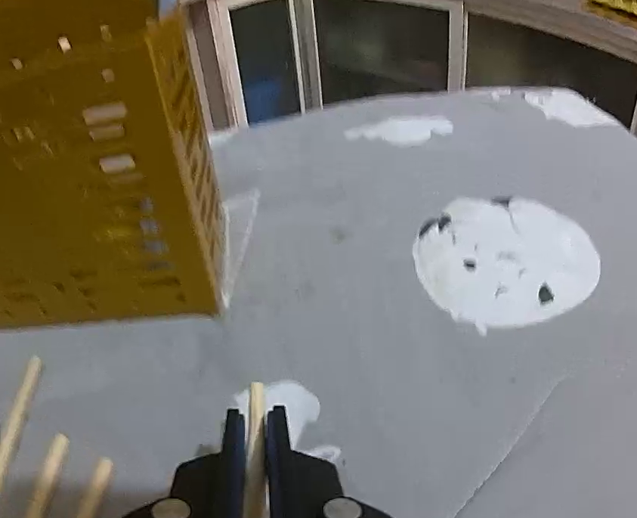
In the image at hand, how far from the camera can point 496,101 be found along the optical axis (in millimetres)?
369

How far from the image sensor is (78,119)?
141 mm

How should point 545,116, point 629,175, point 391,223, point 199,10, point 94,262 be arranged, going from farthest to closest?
point 199,10
point 545,116
point 629,175
point 391,223
point 94,262

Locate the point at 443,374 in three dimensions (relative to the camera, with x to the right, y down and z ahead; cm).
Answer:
(5.1, 4.5, 17.9)

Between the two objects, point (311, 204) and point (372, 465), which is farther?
point (311, 204)

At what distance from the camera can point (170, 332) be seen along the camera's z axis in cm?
20.2

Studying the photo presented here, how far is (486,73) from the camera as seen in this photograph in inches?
42.73

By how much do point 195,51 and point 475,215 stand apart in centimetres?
116.3

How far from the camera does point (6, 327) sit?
205 mm

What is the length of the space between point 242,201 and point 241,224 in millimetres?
23

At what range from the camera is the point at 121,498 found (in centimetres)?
14.1

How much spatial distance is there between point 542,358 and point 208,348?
0.145 meters

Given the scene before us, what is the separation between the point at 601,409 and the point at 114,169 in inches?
8.45

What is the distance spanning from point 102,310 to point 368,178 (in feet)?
0.558

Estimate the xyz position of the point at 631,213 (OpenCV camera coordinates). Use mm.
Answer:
(210, -34, 259)

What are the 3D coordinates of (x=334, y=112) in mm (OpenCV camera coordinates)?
(14, -113, 347)

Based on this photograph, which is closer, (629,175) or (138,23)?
(138,23)

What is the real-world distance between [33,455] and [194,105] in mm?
168

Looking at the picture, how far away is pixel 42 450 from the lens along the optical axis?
0.504ft

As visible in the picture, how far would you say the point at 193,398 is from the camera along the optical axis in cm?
17.5

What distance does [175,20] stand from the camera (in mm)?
169

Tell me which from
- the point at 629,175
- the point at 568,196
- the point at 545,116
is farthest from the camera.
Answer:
the point at 545,116

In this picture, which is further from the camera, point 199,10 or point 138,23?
point 199,10
